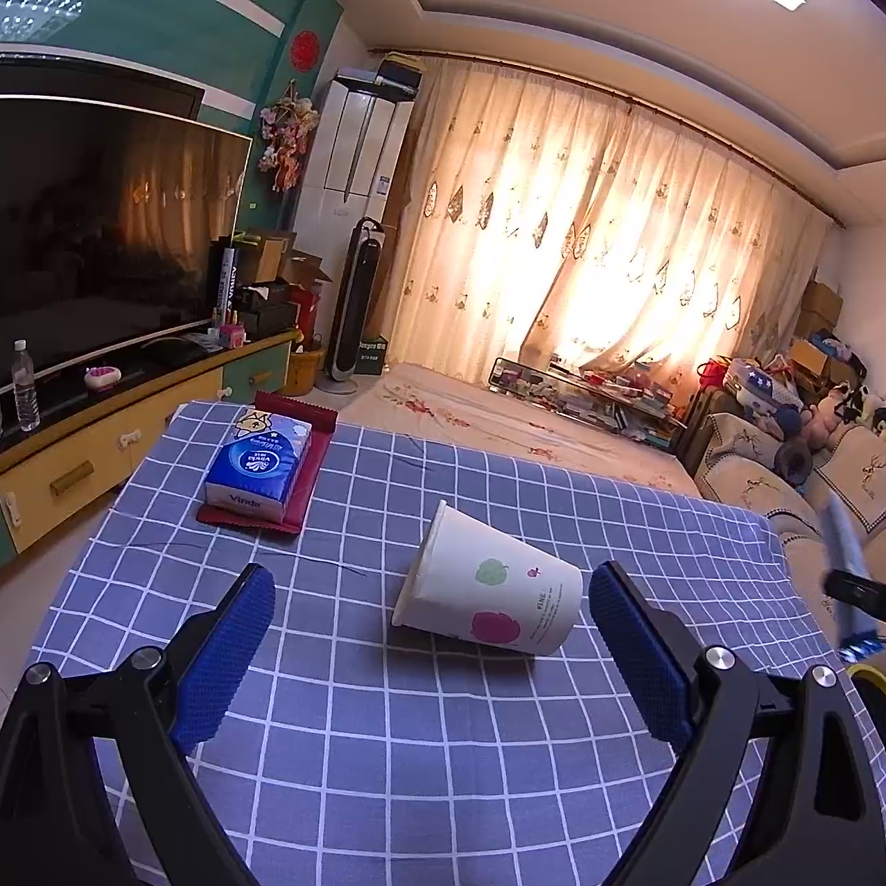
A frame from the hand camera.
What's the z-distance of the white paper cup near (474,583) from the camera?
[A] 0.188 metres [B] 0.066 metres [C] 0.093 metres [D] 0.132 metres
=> A
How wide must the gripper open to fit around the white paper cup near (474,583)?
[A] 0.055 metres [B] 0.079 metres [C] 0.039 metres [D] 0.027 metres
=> A
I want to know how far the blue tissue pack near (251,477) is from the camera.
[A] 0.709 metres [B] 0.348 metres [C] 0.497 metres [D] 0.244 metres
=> D
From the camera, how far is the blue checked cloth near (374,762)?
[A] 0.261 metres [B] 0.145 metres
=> B
